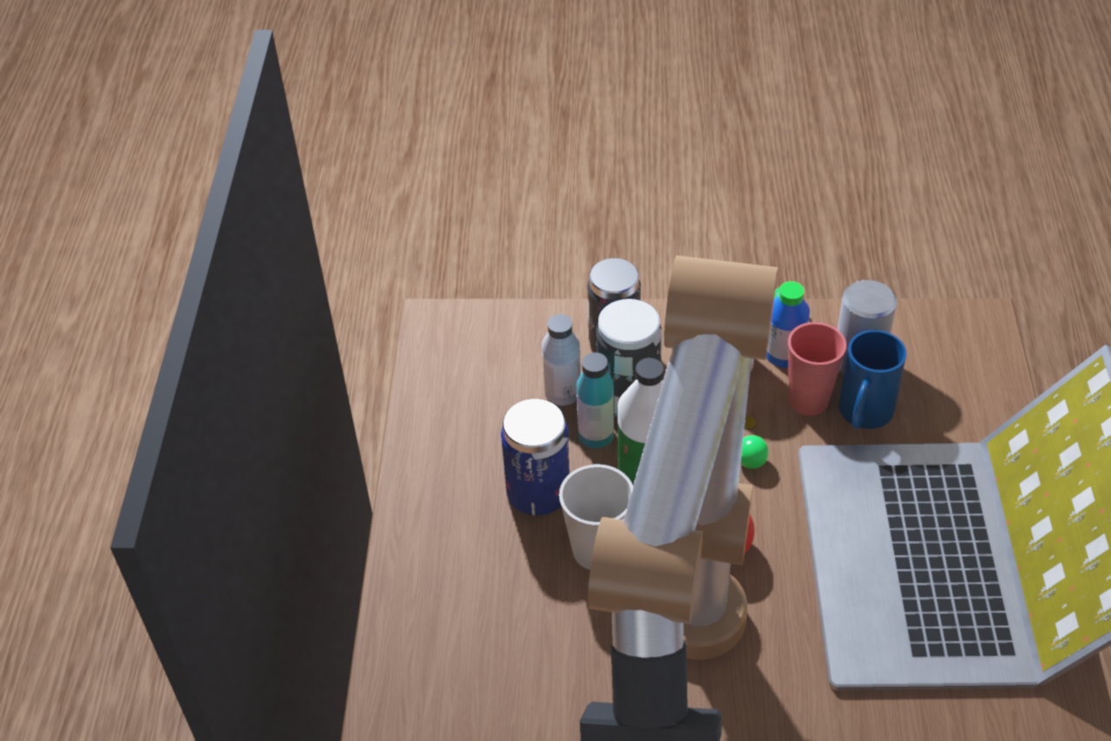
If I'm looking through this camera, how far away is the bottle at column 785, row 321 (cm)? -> 185 cm
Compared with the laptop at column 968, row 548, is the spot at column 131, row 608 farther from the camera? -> yes
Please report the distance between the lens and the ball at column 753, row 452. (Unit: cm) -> 177 cm
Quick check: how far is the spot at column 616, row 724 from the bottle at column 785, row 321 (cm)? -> 67 cm
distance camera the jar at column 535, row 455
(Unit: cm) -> 168 cm
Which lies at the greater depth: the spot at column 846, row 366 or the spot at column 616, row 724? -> the spot at column 846, row 366
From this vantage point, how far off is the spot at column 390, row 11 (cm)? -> 364 cm
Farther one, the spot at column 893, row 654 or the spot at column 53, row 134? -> the spot at column 53, row 134
